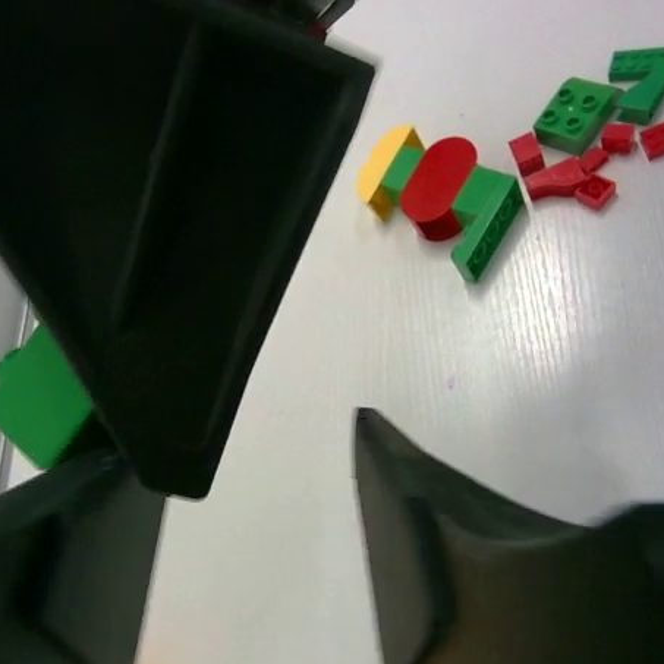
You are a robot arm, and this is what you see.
**If this camera image were flipped horizontally once, which side of the red oval lego at pixel (446, 166) would the green brick at pixel (573, 119) be on: left or right?**
left

**Say someone nudges the red oval lego at pixel (446, 166) straight toward the middle of the picture. Would it slide right or left?**
left

